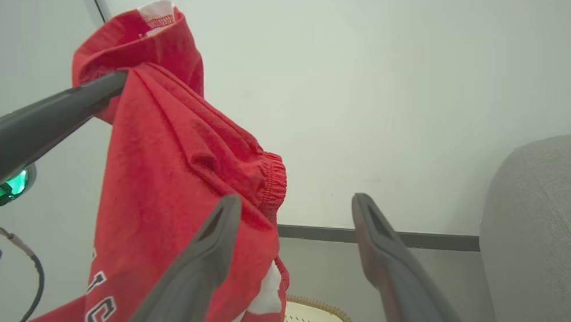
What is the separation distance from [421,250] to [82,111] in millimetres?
760

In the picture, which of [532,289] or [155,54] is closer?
[155,54]

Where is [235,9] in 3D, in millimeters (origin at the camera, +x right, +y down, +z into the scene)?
(-106, -324, 654)

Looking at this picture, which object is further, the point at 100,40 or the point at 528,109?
the point at 528,109

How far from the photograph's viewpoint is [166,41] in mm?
185

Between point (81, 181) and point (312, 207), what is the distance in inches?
23.39

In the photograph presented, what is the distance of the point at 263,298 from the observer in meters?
0.168

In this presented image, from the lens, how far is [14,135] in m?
0.136

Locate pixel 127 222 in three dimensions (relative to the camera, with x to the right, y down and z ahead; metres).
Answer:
(-0.080, 0.031, 0.146)

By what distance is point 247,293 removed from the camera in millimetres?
161

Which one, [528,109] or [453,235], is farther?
[453,235]

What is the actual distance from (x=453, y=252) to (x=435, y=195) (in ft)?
0.567

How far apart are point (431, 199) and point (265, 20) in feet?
1.804

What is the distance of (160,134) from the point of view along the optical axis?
6.36 inches

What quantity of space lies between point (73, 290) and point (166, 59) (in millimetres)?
753

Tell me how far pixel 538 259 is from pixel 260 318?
12.98 inches

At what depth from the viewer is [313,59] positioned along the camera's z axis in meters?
0.627

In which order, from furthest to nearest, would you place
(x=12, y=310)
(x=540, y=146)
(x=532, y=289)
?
(x=12, y=310)
(x=540, y=146)
(x=532, y=289)

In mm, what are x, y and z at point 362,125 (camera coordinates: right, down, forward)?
(176, -81, 639)

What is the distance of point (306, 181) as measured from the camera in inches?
30.46

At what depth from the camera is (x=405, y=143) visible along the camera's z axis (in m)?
0.615

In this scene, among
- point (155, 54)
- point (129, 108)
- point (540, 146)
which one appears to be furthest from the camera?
point (540, 146)

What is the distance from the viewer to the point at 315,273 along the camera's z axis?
73.9cm
